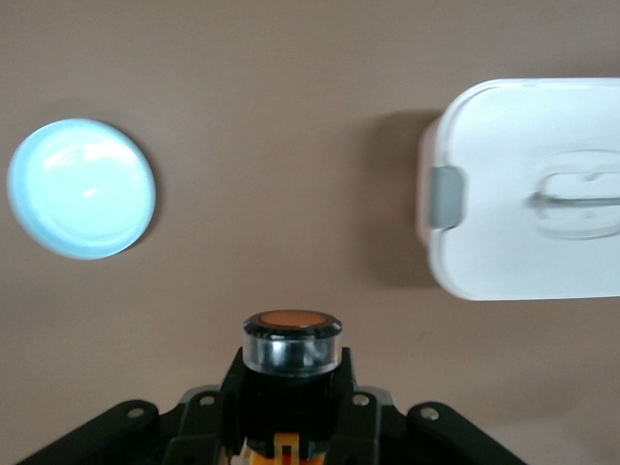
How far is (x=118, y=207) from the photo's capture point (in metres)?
0.55

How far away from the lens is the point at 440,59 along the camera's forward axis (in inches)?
20.47

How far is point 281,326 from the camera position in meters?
0.14

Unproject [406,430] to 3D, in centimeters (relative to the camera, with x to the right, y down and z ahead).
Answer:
(2.7, 5.6, 10.9)

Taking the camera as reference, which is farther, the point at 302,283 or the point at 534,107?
the point at 302,283

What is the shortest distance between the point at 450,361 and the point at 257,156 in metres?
0.43

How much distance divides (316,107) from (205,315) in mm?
342

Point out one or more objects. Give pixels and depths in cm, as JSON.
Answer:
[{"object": "orange switch", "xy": [290, 339], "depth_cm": 12.7}]

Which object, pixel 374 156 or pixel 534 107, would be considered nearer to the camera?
pixel 534 107

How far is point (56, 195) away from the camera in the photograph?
54.3cm

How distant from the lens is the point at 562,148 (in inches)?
15.74

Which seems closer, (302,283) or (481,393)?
(302,283)

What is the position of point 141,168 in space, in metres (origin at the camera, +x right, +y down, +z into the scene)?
(-0.226, -0.086, 0.530)

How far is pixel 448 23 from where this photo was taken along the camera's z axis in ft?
1.67

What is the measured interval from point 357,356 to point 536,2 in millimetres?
552

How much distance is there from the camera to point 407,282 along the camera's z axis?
1.929 feet

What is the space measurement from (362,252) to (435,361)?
21.7 centimetres

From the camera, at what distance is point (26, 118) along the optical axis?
1.722 feet
